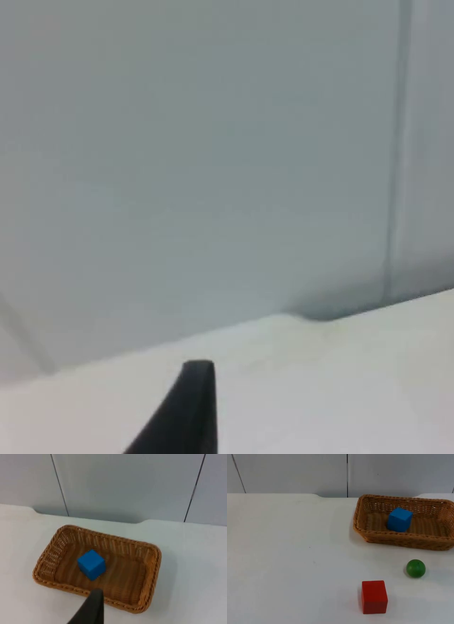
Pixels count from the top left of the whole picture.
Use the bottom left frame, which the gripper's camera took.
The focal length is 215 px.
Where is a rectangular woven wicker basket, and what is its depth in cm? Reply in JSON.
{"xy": [149, 571], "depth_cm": 55.6}
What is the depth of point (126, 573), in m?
0.578
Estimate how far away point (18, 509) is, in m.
0.792
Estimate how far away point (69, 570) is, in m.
0.594
